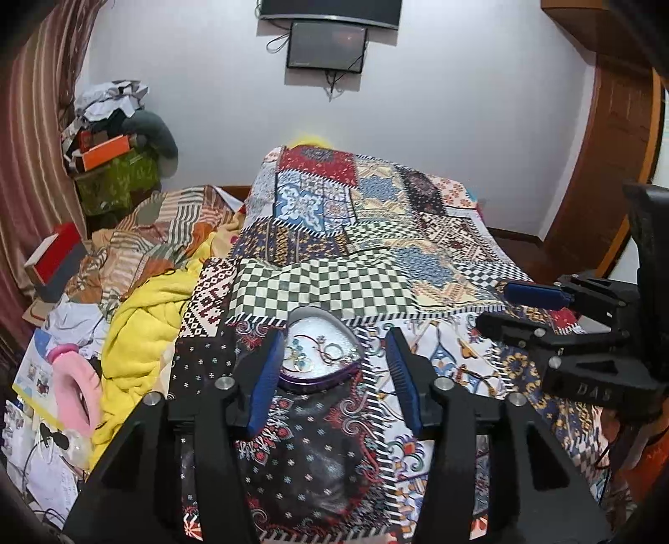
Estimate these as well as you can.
Operator: i need the depth for the spot at (x=408, y=220)
In inches, please. Just the number.
Robot: 26
Operator: The spot at (x=374, y=463) is how far from the camera (inches)? Just the number.
Robot: 7
Operator: What distance is the purple heart-shaped box at pixel (x=321, y=379) from the camera at (inches)? Just the number.
Robot: 10
Operator: Depth ordering question: the patchwork bedspread at pixel (x=376, y=218) in front of the yellow blanket at pixel (x=142, y=318) relative to the camera? Answer yes or no.
Robot: no
